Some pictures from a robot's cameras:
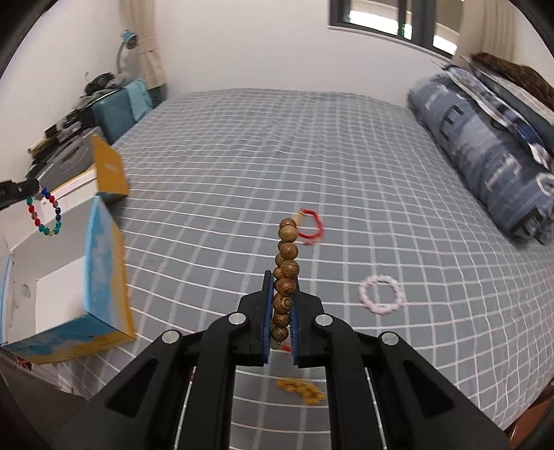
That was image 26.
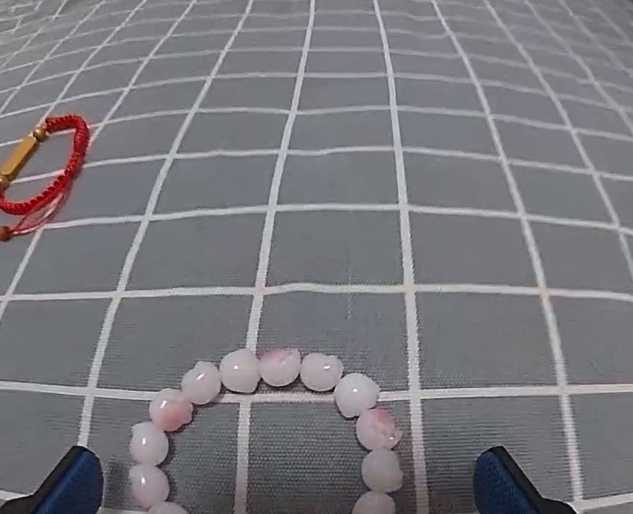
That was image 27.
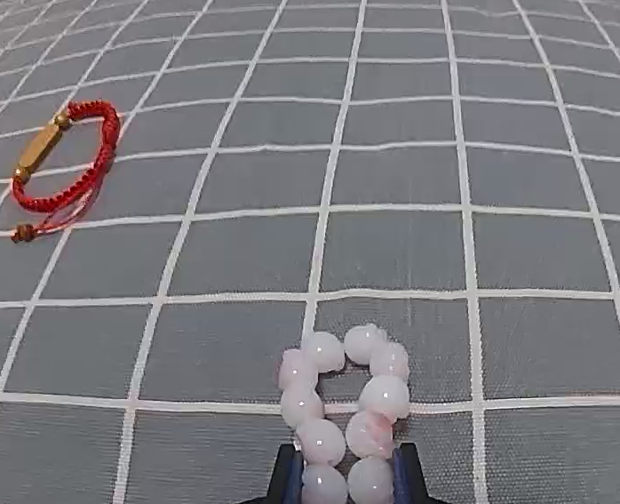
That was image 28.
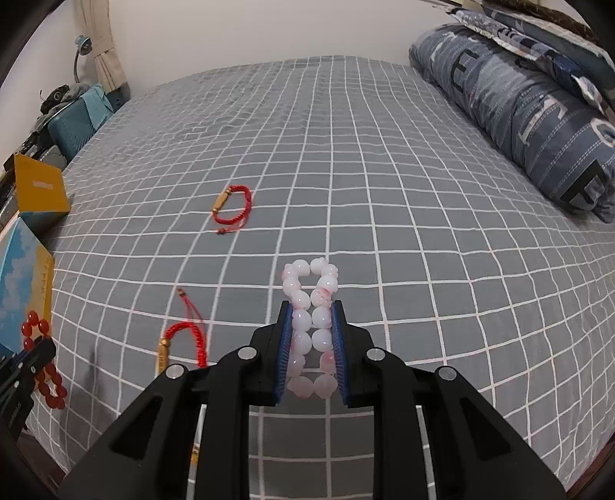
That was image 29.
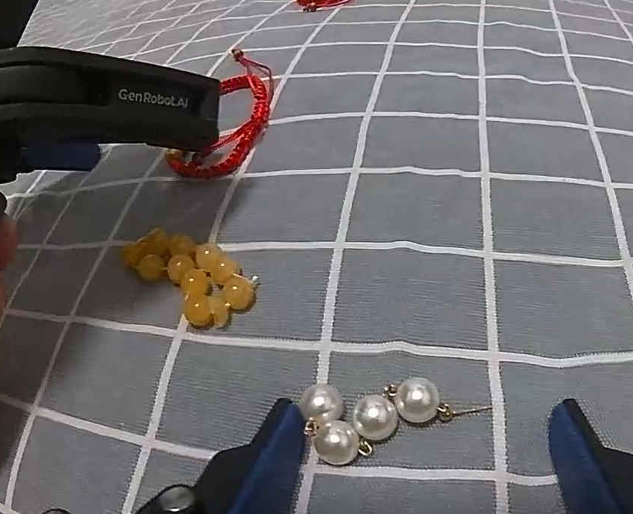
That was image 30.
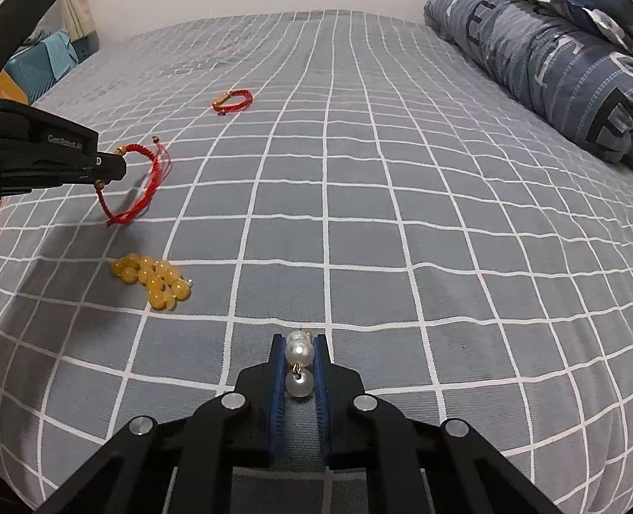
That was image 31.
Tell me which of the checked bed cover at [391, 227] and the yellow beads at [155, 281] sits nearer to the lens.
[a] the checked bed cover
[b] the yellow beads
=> b
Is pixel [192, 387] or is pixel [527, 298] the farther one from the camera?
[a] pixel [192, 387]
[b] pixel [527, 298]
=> b
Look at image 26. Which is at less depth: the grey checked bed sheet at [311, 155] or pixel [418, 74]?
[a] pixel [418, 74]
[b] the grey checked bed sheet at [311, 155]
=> b
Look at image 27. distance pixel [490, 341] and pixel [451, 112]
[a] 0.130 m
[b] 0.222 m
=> a
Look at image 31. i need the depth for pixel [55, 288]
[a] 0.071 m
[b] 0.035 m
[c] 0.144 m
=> c
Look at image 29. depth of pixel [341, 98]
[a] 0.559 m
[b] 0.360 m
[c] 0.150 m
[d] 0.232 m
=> a
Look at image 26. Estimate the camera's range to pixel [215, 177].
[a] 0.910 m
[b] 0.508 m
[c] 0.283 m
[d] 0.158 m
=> b
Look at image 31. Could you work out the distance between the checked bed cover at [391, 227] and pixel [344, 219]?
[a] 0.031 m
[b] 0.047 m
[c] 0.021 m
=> a
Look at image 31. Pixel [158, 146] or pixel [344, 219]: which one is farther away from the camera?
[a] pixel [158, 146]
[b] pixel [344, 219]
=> a
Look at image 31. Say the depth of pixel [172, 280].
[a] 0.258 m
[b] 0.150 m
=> b
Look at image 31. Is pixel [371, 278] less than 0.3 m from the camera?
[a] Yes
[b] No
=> a
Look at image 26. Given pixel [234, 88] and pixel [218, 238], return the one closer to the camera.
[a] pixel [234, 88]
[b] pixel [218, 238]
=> b
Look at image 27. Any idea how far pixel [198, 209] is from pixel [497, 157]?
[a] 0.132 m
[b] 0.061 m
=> a
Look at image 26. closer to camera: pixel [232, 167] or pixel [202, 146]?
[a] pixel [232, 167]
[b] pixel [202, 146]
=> a
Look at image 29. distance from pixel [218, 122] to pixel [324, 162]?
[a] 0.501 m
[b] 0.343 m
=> b
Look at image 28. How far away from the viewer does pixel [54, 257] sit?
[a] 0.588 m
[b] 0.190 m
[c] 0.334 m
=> b
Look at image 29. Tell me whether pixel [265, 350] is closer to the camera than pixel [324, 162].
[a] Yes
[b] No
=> a
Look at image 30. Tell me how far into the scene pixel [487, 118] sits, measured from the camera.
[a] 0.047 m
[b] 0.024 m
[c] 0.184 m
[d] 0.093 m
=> c
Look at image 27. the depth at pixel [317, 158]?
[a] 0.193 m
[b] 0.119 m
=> a
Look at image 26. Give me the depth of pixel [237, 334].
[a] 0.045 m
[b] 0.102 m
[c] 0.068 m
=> c
